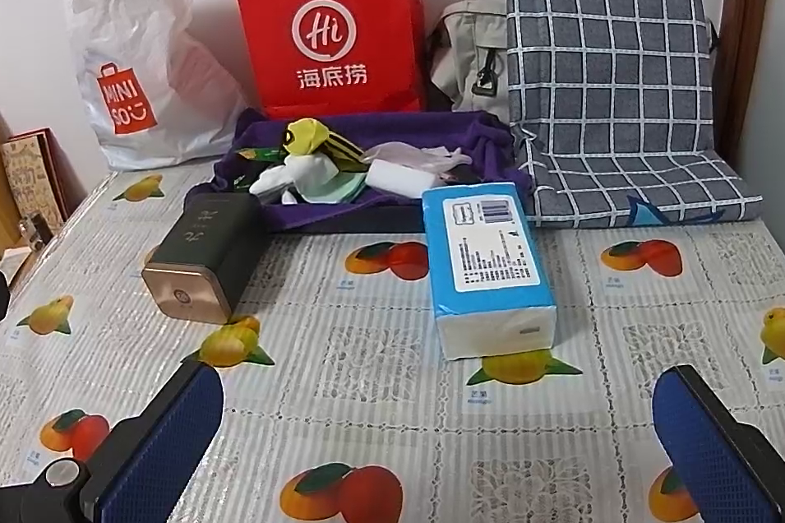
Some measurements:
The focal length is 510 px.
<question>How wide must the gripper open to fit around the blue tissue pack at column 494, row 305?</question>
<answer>roughly 8.6 centimeters</answer>
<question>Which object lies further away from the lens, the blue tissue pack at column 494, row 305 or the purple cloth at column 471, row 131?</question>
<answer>the purple cloth</answer>
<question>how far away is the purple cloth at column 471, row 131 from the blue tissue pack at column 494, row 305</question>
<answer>roughly 28.8 centimeters</answer>
